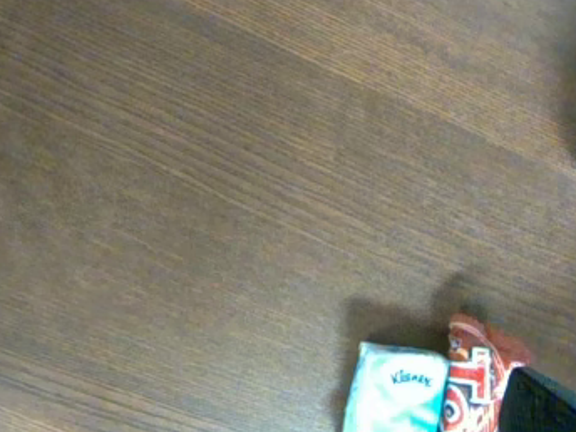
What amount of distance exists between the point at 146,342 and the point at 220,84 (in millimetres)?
172

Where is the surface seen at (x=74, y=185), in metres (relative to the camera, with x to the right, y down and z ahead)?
(-0.135, -0.020, 0.332)

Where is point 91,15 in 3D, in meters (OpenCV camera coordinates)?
(-0.124, -0.126, 0.329)

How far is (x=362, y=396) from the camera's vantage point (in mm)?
344

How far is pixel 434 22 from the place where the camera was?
0.365m

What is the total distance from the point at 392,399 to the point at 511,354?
3.24 inches

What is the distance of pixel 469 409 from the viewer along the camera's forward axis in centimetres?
34.3

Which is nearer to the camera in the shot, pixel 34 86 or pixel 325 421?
pixel 34 86

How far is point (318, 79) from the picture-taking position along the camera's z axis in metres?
0.354

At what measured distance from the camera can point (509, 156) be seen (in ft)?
1.239

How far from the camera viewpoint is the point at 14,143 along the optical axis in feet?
1.066

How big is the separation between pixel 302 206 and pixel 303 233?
18mm

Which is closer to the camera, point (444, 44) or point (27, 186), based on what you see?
point (27, 186)

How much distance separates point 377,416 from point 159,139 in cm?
21.9

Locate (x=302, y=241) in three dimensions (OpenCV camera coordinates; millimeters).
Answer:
(8, 17, 358)

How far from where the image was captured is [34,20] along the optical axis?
32.3cm

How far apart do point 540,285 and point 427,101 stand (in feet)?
0.484

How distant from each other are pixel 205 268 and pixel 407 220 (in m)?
0.137

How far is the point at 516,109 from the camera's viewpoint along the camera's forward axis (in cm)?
37.7

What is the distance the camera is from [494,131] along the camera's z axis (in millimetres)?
375

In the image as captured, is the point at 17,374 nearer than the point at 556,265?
Yes
